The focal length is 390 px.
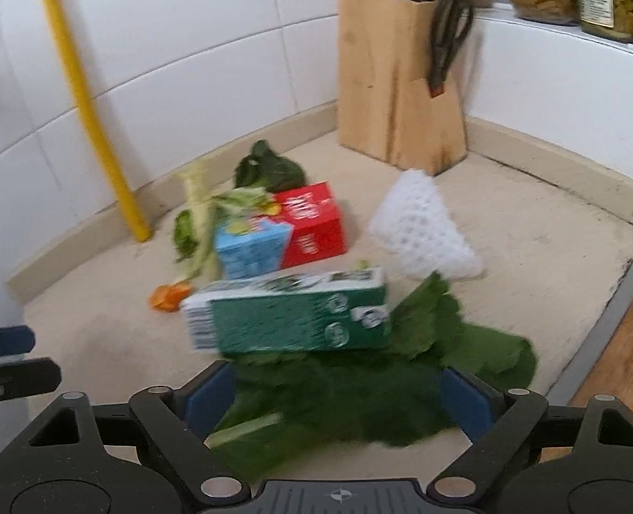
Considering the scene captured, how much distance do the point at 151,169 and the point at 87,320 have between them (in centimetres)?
19.8

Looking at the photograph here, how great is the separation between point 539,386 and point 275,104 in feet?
1.490

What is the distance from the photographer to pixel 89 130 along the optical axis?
0.363 metres

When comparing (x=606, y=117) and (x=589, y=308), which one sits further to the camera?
(x=606, y=117)

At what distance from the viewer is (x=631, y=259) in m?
0.271

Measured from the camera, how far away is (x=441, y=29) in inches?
12.41

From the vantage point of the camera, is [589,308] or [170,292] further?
[170,292]

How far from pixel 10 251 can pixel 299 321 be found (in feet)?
1.263

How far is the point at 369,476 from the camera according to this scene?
0.195 meters

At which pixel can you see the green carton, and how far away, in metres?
(288, 315), 0.234 metres

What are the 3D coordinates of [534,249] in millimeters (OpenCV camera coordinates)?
(188, -9, 306)

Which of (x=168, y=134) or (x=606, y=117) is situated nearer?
(x=606, y=117)

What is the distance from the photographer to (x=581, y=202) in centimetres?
34.3

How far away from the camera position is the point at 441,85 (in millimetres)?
374

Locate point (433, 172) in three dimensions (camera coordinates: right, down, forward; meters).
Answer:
(0.126, -0.093, 0.412)

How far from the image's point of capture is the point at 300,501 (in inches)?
1.98

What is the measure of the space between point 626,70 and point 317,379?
0.376m

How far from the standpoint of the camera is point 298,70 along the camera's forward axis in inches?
19.57
